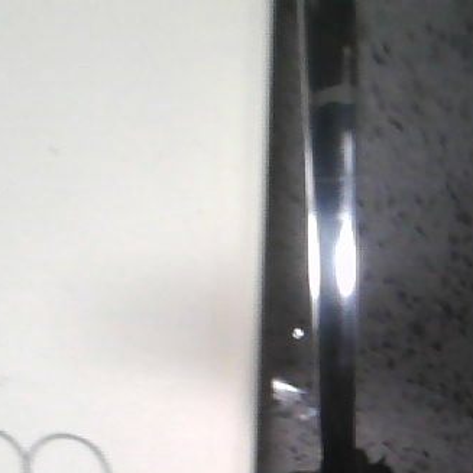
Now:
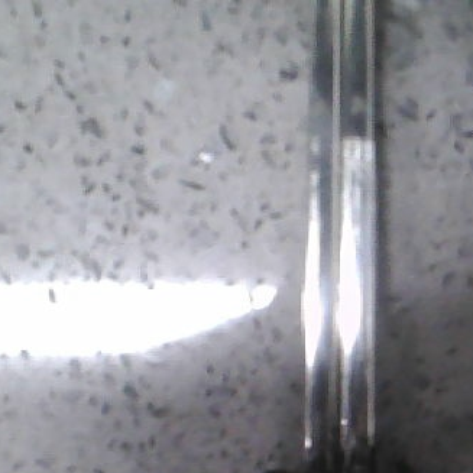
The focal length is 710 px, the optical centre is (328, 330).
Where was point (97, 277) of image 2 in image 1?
[449, 317]
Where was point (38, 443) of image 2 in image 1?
[383, 430]
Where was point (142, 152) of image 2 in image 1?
out of view
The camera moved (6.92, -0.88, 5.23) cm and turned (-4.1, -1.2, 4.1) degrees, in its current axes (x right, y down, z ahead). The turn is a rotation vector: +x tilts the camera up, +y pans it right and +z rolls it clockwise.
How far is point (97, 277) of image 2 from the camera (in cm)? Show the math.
Same point in image 1: (449, 317)
Lens distortion: small
Without the rotation = (449, 317) rotated by (4.1, 1.2, -4.1) degrees = (462, 257)
Parallax in x = 462 − 97 = 365 px
Pixels from centre = 462 − 328 = 134 px
Depth = (focal length × move right − pixels from centre × move ahead) ÷ parallax = (710 × 6.92 − 134 × 5.23) ÷ 365 = (4913.2 − 700.82) ÷ 365 = 4212.38 ÷ 365 = 11.5 cm
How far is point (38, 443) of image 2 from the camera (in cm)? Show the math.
Same point in image 1: (383, 430)
Lens distortion: small
Without the rotation = (383, 430) rotated by (4.1, 1.2, -4.1) degrees = (403, 374)
Parallax in x = 403 − 38 = 365 px
Pixels from centre = 403 − 328 = 75 px
Depth = (focal length × move right − pixels from centre × move ahead) ÷ parallax = (710 × 6.92 − 75 × 5.23) ÷ 365 = (4913.2 − 392.25) ÷ 365 = 4520.95 ÷ 365 = 12.4 cm
